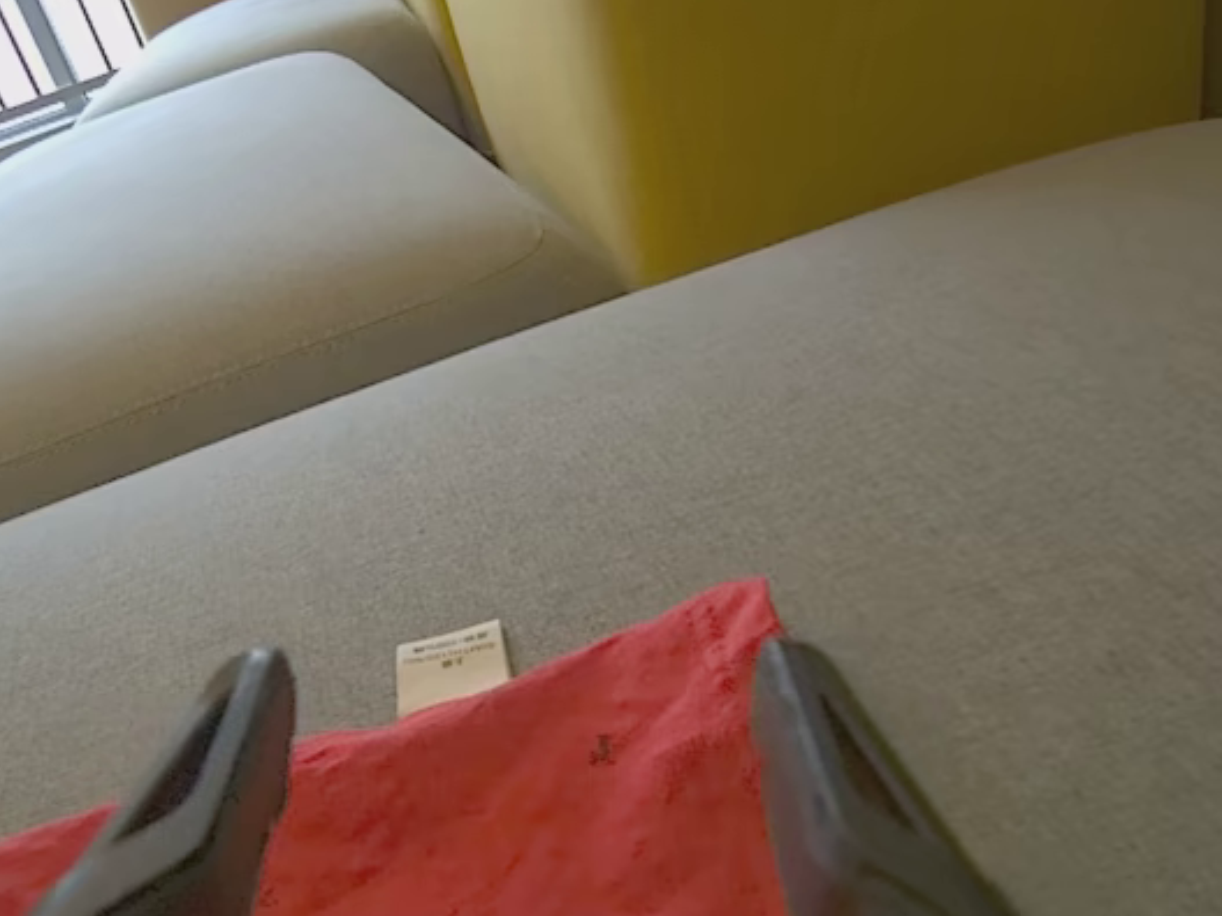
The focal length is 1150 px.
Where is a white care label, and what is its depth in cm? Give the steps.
Position in the image: (455, 666)
Edge pixels: (397, 682), (506, 652)
Size in pixels = √((506 - 397)² + (682 - 652)²) = 113 px
Real size ≈ 2.7 cm
Depth = focal length · real size / size in pixels = 1150 · 2.7 / 113 = 27.5 cm
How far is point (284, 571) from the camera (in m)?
0.334
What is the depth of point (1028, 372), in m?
0.316
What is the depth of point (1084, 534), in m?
0.255
